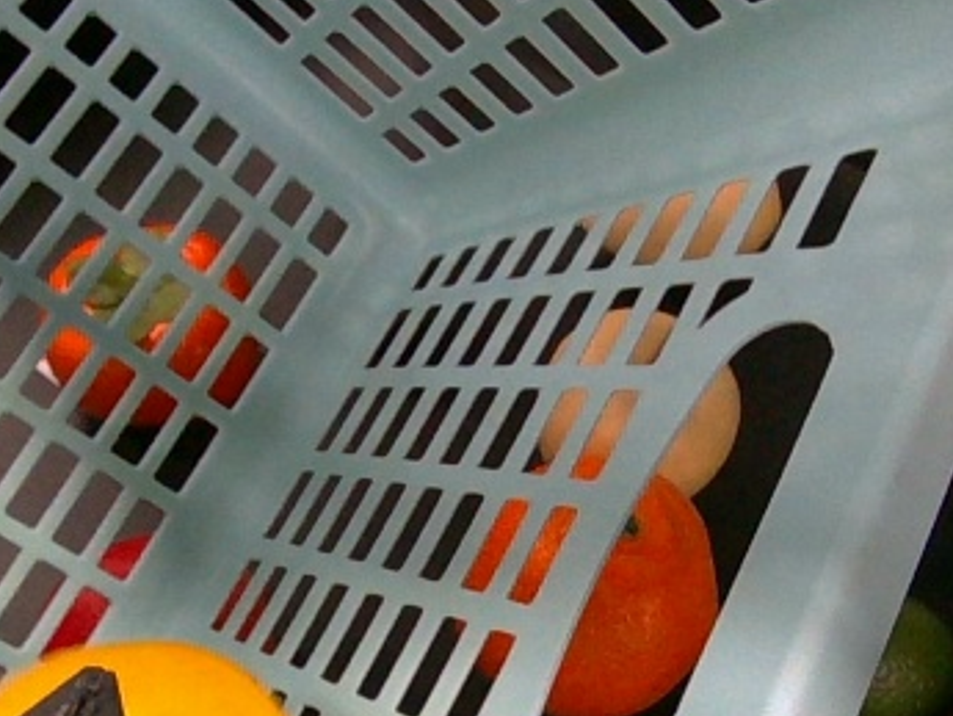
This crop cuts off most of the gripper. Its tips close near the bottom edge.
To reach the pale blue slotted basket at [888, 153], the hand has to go right.
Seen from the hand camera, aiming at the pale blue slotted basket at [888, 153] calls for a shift up.
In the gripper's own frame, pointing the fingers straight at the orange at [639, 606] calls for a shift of 5 cm right and 16 cm down.
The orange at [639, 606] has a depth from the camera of 38 cm.
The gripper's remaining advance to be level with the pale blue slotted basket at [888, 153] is 14 cm.
